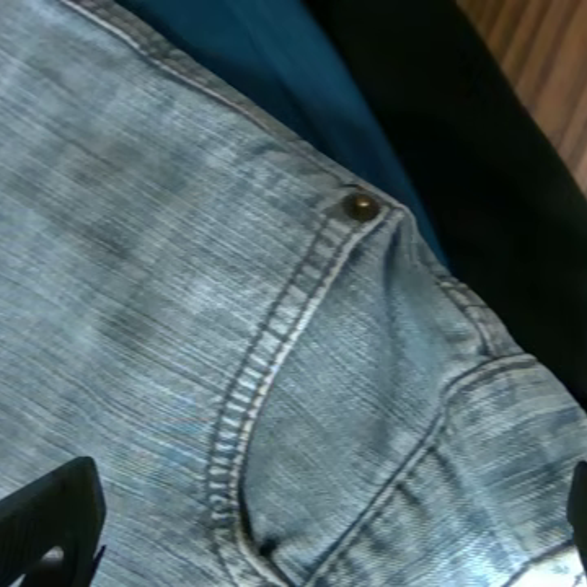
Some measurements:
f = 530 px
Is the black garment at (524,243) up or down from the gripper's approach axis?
It's up in the gripper's frame.

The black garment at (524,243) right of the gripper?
Yes

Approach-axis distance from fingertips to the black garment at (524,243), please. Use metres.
Still 0.071 m.

